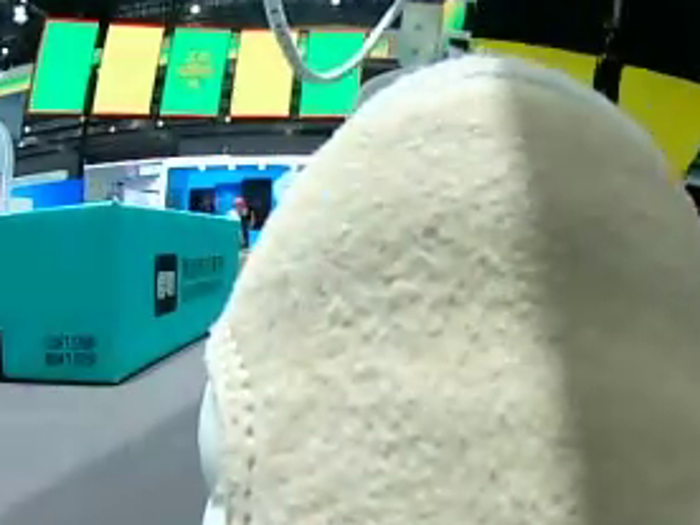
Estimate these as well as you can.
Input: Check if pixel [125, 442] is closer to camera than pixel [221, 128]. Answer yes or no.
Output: yes
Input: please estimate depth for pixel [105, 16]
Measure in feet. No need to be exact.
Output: It's roughly 16 feet from the lens.
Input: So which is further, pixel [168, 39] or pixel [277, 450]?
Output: I'd go with pixel [168, 39].
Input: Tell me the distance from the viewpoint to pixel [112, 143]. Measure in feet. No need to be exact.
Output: About 17 feet from the camera.
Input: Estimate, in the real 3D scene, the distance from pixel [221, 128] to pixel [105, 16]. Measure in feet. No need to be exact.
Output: Around 6 feet.
